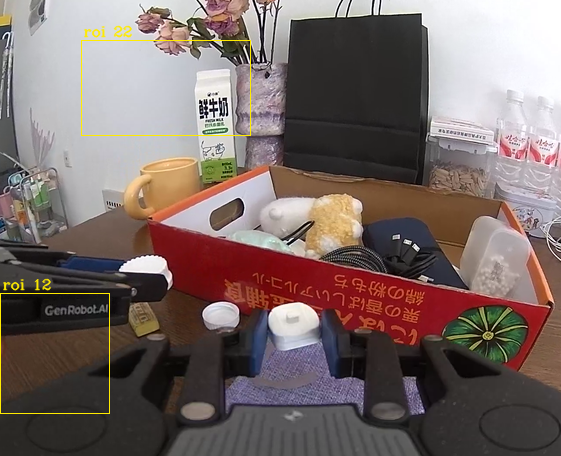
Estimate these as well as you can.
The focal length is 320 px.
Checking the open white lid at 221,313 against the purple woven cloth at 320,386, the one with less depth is the purple woven cloth.
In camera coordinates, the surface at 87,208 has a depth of 140 cm.
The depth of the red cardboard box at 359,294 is 20 cm.
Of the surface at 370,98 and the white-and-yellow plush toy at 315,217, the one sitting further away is the surface at 370,98.
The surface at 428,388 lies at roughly 7 cm from the camera.
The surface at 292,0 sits 59 cm from the camera.
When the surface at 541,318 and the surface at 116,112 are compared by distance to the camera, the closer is the surface at 541,318.
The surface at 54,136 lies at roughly 140 cm from the camera.
